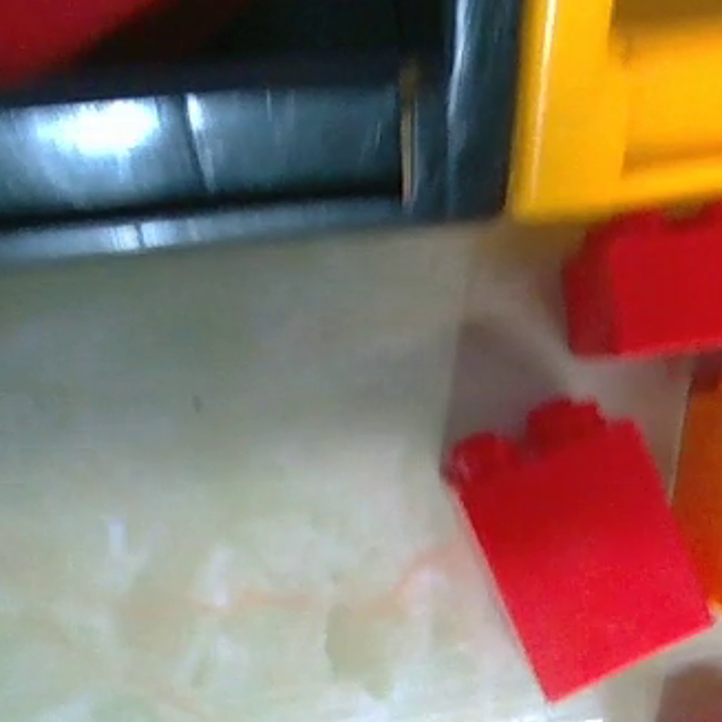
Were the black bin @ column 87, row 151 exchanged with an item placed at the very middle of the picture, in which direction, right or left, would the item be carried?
left
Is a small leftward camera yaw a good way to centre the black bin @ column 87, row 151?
yes
